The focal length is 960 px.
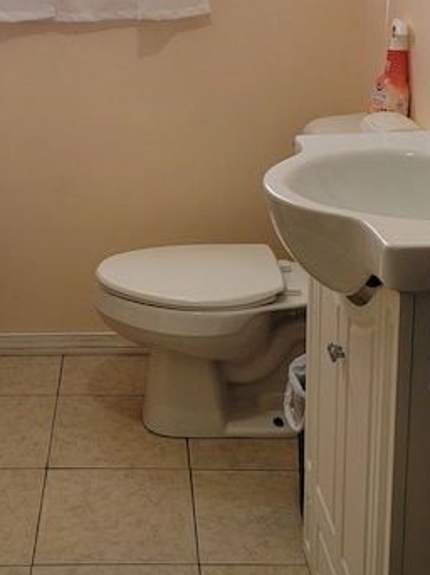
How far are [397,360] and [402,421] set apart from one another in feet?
0.30

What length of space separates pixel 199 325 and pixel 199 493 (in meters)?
0.41

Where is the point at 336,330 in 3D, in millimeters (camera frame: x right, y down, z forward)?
(218, 72, 1813)

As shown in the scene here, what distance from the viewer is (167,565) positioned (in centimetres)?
224

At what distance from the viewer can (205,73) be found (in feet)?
9.47

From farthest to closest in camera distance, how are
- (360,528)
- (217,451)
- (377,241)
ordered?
(217,451)
(360,528)
(377,241)

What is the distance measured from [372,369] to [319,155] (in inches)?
19.0

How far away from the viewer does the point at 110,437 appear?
2717 millimetres

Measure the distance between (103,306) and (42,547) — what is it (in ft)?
2.08

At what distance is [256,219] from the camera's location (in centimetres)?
306

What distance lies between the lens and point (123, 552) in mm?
2273

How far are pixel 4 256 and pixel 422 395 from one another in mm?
1839

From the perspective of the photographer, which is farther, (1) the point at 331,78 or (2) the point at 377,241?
(1) the point at 331,78

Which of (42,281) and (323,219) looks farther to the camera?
(42,281)

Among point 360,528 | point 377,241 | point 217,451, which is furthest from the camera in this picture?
point 217,451

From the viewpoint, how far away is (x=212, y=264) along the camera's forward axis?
2710 mm

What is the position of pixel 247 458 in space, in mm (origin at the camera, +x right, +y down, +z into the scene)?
(80, 438, 2659)

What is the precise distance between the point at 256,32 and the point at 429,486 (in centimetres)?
169

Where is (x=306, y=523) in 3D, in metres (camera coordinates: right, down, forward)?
(0.19, 0.50, 2.24)

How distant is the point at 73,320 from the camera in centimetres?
315

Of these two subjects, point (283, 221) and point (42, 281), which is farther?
point (42, 281)

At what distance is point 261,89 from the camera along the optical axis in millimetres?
2919

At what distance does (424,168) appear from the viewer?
6.28ft
